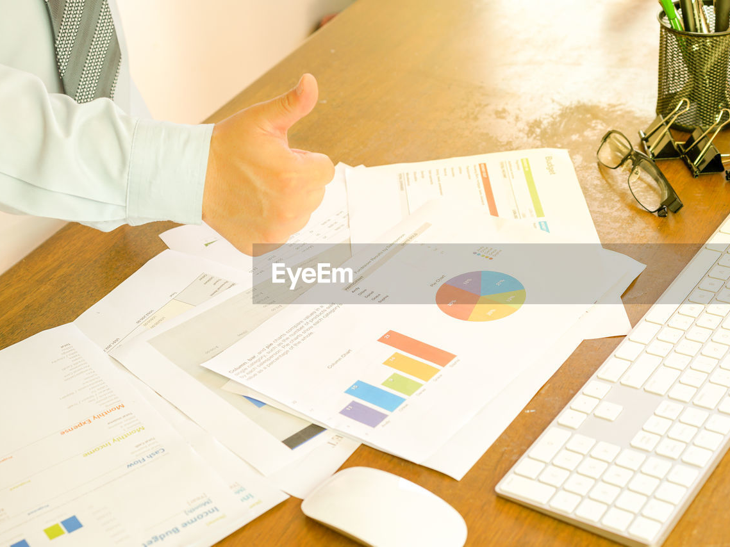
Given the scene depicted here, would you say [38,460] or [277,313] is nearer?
[38,460]

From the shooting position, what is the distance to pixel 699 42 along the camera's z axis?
0.85 m

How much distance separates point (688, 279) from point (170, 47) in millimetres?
1738

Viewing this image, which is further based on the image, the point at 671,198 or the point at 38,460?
the point at 671,198

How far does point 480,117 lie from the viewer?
1.02 m

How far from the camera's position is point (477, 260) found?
0.75 m

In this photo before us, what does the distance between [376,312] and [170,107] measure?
5.20 feet

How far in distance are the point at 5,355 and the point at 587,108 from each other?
0.84m

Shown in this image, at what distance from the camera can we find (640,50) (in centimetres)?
111

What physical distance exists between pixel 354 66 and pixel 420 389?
0.75m

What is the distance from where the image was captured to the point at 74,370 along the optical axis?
0.71 m

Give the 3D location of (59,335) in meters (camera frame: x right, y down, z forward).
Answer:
(-0.34, 0.07, 0.76)

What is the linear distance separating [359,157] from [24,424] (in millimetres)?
558

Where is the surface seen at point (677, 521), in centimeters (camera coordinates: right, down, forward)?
(23, 18, 49)

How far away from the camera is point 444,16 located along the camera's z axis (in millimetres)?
1298

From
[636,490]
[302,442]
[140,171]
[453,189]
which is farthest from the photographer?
[453,189]

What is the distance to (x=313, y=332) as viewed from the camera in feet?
2.27

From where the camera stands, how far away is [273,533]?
0.54 metres

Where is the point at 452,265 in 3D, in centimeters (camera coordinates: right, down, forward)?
(10, -1, 75)

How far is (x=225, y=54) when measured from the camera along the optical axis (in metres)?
2.24

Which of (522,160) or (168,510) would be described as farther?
(522,160)

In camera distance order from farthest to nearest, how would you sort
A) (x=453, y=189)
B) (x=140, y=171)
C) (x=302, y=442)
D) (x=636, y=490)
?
(x=453, y=189)
(x=140, y=171)
(x=302, y=442)
(x=636, y=490)

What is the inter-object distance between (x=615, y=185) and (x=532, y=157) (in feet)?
0.39
